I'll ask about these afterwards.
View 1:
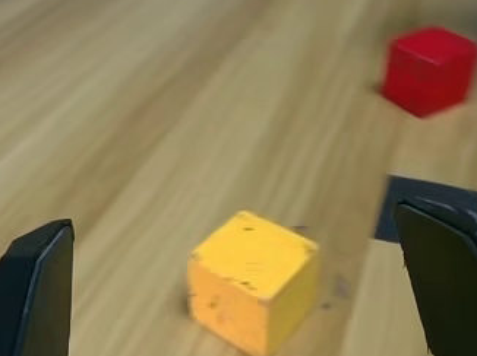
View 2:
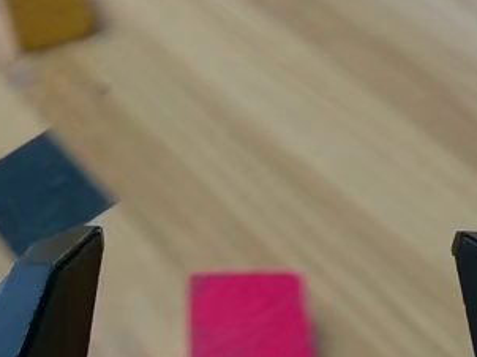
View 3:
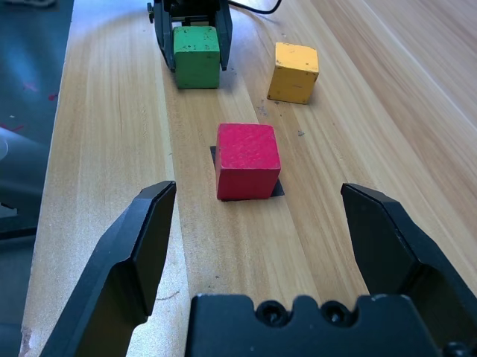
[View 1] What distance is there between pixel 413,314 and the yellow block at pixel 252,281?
0.081 meters

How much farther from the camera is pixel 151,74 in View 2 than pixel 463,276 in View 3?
0.113 meters

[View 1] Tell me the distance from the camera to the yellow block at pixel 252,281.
0.220 meters

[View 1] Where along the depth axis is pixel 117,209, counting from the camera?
0.313 meters

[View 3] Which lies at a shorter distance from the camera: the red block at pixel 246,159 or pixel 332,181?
the red block at pixel 246,159

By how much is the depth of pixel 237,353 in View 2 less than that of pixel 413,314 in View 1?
0.063 meters

